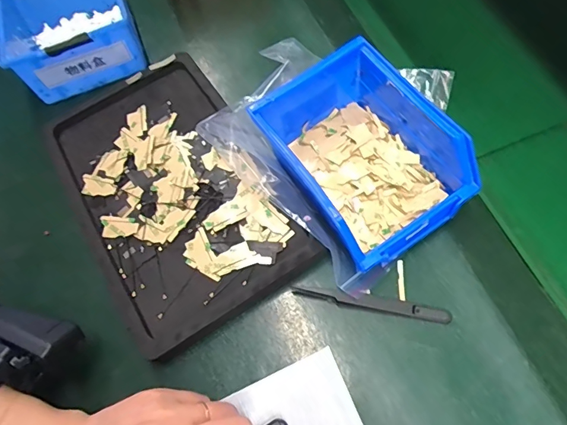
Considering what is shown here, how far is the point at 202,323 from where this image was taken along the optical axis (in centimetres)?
30.9

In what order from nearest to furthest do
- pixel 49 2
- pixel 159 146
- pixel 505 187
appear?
pixel 505 187 → pixel 159 146 → pixel 49 2

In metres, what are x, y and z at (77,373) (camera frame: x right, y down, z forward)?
(-0.157, 0.123, 0.330)

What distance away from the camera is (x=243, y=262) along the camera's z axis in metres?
0.33

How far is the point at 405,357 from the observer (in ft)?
0.99

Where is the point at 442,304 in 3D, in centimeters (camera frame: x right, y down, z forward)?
(11.5, 6.7, 31.4)

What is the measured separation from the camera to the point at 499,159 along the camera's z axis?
0.37 meters

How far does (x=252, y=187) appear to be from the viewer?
1.167ft

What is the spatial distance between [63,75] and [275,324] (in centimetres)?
34.5

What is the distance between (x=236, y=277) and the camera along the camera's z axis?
0.33 m

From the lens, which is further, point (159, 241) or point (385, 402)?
point (159, 241)

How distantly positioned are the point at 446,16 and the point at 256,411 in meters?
0.52

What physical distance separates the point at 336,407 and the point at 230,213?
162 mm

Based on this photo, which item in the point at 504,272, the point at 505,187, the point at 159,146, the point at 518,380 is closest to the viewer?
the point at 518,380

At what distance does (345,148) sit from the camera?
349 mm

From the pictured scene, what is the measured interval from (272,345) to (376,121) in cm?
19.9

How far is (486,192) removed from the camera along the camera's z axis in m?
0.35

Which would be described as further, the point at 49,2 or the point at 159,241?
the point at 49,2

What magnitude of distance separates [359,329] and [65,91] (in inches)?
15.51

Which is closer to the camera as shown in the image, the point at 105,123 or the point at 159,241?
the point at 159,241

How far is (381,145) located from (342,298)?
0.13 m

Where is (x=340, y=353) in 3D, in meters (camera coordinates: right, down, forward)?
(0.040, 0.100, 0.307)

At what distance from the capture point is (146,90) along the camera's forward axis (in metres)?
0.44
